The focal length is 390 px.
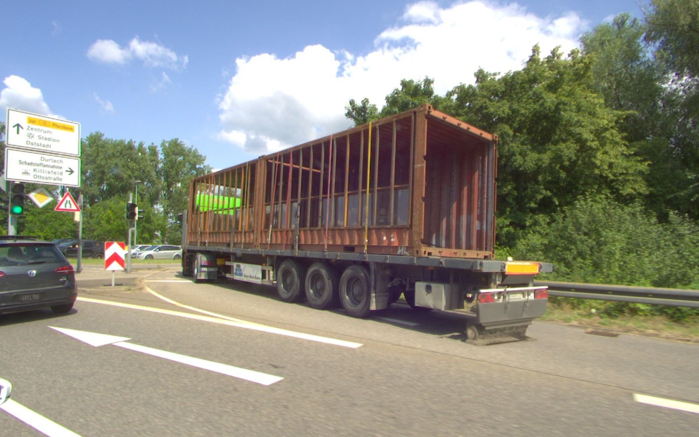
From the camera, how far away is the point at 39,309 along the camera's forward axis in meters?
6.81

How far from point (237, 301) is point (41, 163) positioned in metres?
10.7

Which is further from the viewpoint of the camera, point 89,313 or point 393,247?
point 89,313

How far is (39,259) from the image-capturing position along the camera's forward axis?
22.3ft

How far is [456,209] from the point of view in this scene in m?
9.04

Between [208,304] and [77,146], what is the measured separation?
1118 cm

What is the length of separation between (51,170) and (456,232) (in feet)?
49.7

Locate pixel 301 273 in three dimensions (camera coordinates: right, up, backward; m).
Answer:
(-1.15, -1.28, -9.53)

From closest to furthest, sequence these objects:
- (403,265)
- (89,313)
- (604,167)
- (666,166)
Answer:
(403,265), (89,313), (604,167), (666,166)

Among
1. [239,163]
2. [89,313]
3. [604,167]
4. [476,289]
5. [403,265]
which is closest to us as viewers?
[476,289]

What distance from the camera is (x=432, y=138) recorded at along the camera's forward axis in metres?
6.76

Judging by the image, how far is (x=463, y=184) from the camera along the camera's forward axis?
9.04 metres

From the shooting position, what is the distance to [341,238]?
8.47 meters

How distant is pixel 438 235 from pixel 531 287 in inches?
106

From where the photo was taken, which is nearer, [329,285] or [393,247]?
[393,247]

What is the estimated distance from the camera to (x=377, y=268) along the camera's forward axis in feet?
25.5

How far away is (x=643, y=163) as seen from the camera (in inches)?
755

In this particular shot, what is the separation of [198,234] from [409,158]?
8.90 m

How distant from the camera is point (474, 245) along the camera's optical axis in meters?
8.69

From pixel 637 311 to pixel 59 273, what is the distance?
1125 cm

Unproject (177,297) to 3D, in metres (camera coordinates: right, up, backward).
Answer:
(-4.27, -1.91, -9.92)

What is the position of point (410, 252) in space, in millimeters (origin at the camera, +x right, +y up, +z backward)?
(1090, -577, -6987)

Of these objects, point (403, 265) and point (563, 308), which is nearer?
point (403, 265)
